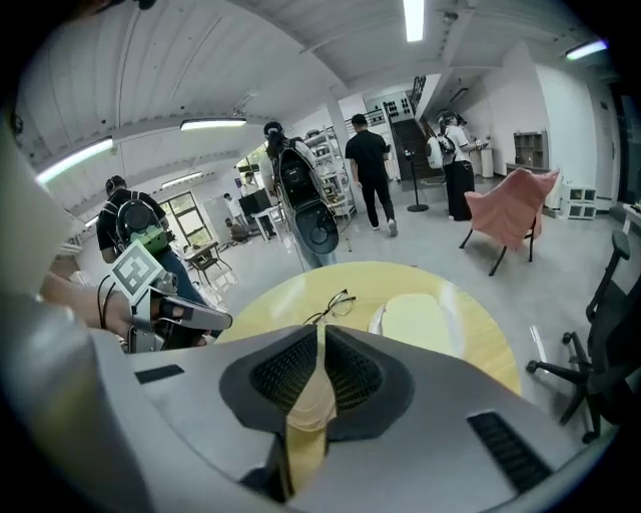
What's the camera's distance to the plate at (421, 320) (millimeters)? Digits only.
207
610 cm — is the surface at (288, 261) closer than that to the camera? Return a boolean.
true
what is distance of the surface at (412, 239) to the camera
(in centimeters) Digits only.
178.0
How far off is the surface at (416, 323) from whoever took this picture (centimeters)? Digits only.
20.7
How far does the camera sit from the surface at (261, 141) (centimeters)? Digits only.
363.1
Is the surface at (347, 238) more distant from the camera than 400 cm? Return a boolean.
false
